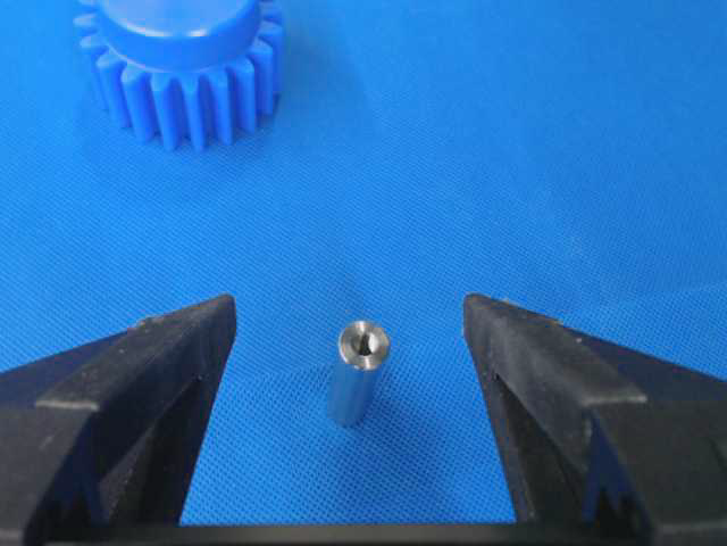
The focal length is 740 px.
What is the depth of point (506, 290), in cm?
24.1
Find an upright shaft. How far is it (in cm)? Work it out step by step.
Location: (358, 371)
Opposite edges: (334, 369), (377, 378)
Size in the image = sqrt((377 - 334)^2 + (378 - 369)^2) = 44 px
Real size: about 1.1 cm
Distance from the camera = focal length * real size / size in the image = 740 * 1.1 / 44 = 18.5 cm
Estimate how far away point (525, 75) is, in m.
0.287
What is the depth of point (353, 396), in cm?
18.9
